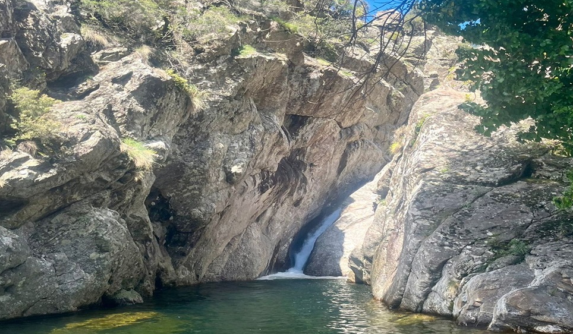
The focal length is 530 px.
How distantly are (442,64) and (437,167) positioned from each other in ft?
90.7

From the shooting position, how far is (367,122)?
3944 cm

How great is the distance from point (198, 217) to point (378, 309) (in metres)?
11.2

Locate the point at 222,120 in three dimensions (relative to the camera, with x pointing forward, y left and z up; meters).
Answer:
(25.14, 3.06, 2.22)

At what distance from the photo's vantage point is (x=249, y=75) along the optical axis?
25262mm

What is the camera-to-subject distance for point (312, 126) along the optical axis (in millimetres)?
33652

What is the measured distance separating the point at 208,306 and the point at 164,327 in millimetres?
4618

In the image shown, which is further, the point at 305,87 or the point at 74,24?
the point at 305,87

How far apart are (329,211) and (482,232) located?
30212mm

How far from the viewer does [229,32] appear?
24.2m

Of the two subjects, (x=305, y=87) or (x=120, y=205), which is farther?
(x=305, y=87)

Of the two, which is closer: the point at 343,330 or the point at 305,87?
the point at 343,330

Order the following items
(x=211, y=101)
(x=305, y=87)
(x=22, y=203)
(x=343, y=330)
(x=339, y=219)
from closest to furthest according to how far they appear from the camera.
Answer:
(x=343, y=330) → (x=22, y=203) → (x=211, y=101) → (x=305, y=87) → (x=339, y=219)

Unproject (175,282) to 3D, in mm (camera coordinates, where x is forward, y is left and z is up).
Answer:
(24933, 5226, -5434)

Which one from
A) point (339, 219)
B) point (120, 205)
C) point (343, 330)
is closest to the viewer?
point (343, 330)

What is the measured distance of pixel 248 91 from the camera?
26566 mm

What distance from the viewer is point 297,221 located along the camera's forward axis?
38709mm

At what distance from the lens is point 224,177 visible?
84.9ft

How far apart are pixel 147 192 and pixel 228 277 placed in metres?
11.3

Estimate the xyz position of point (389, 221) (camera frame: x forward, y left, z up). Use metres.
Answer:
(22.16, -4.36, -2.31)

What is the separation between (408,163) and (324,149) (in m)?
14.7

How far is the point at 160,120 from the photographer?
21.6 metres

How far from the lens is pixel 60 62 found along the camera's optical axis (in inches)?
764
